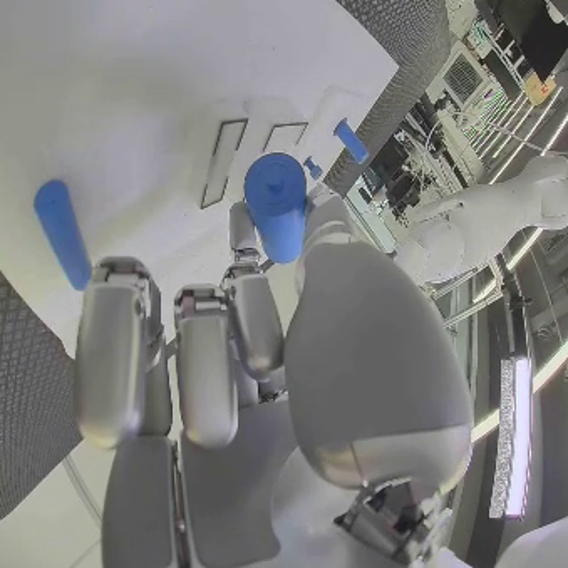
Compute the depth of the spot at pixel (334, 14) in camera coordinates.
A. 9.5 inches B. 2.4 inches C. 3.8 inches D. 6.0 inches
C
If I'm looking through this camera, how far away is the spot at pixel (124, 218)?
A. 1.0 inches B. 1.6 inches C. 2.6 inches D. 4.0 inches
D
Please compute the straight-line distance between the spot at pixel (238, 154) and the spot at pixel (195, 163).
1.0 inches.
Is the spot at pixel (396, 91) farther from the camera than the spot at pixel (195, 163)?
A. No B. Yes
B
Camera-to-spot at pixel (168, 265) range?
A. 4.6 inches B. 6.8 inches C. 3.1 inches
B
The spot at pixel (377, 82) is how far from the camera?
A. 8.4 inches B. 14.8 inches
A
